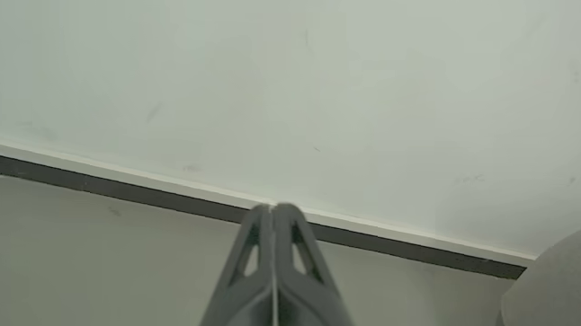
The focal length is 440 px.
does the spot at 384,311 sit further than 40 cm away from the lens yes
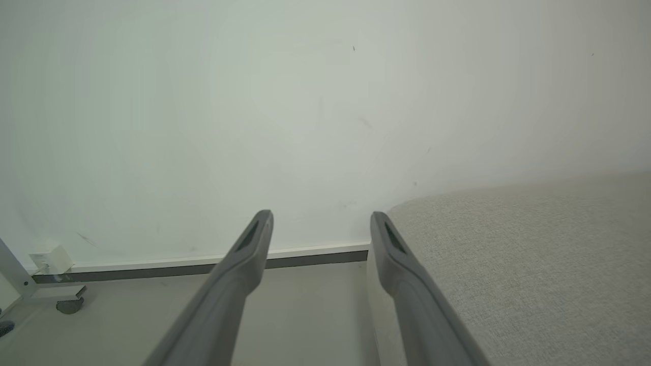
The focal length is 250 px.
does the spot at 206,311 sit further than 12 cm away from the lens no
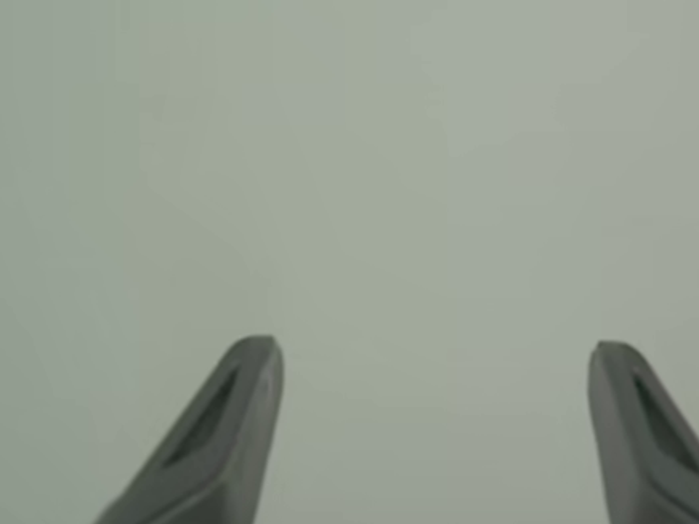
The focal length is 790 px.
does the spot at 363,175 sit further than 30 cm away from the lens yes
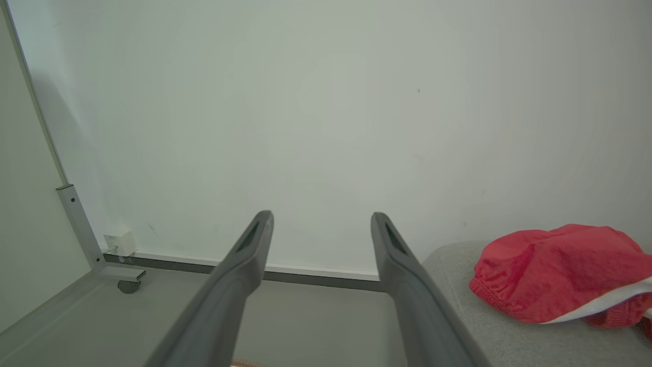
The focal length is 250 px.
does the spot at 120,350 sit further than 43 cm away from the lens yes
